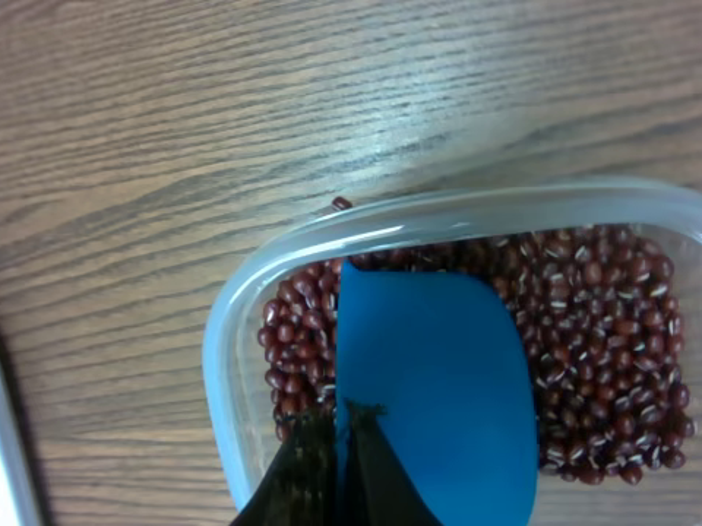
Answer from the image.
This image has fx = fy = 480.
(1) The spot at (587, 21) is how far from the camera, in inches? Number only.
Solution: 7
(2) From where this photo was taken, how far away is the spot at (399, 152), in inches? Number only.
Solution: 8
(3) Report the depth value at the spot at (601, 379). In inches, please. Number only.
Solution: 6
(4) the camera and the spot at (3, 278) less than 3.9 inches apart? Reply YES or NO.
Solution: NO
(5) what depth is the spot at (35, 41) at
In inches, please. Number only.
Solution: 8
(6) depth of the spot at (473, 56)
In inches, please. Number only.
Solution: 7
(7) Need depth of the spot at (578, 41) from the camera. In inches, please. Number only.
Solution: 7
